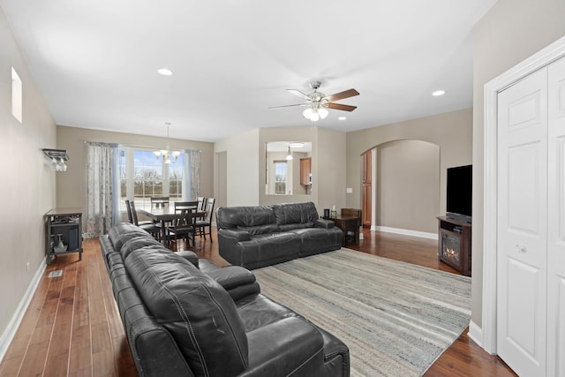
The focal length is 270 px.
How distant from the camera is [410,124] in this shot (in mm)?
5789

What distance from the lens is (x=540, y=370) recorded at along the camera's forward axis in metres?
1.65

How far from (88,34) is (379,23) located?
105 inches

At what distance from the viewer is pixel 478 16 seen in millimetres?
2227

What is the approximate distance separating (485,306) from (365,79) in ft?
9.26

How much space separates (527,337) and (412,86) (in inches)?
126

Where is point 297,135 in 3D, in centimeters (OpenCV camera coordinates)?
(35, -128, 647)

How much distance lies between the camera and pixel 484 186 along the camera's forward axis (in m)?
2.16

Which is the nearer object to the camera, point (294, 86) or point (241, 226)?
point (294, 86)

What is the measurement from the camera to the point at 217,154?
8.57 meters

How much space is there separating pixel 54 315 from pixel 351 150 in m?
6.27

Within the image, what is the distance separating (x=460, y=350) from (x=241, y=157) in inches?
239

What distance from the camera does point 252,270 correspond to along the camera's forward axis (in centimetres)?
416

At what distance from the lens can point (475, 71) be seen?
234 centimetres

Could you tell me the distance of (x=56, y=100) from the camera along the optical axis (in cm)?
443

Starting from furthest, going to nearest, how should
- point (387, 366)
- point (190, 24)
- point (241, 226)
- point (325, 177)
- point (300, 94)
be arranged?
1. point (325, 177)
2. point (241, 226)
3. point (300, 94)
4. point (190, 24)
5. point (387, 366)

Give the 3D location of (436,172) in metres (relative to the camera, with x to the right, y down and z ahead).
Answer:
(3.71, -0.38, 6.47)

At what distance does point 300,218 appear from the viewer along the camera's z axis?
5473 mm

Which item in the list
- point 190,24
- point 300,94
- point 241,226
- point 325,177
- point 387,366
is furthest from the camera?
point 325,177

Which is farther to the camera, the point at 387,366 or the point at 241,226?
the point at 241,226

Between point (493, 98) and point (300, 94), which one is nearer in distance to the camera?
point (493, 98)

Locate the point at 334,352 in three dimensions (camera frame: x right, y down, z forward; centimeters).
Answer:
(27, 85, 140)

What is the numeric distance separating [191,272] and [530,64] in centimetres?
233
